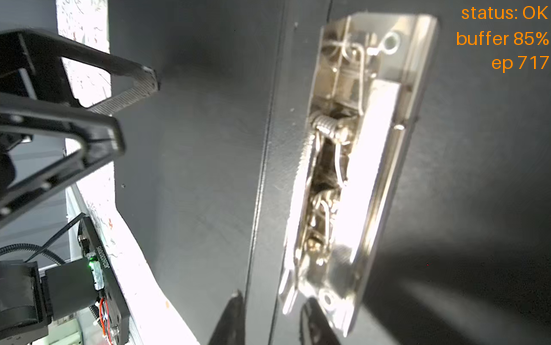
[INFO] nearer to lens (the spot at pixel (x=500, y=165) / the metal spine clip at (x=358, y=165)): the spot at pixel (x=500, y=165)
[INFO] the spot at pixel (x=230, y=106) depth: 5.3 inches
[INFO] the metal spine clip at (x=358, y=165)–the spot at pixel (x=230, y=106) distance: 2.8 inches
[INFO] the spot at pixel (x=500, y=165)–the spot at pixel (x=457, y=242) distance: 0.8 inches
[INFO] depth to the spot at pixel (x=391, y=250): 3.6 inches
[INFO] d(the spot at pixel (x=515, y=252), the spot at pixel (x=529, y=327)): 0.6 inches
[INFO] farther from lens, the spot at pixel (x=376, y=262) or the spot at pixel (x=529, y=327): the spot at pixel (x=376, y=262)
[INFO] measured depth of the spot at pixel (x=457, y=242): 3.0 inches
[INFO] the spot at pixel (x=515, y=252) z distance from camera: 2.7 inches
